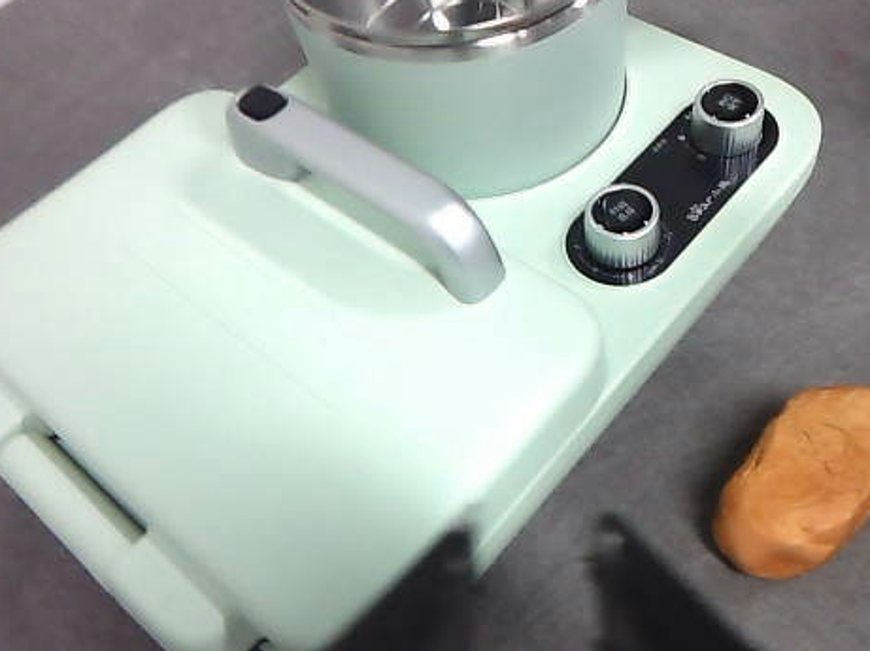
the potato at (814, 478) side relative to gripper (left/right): Right
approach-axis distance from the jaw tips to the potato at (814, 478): 18 centimeters
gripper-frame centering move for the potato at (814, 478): Right 11 centimeters, down 9 centimeters
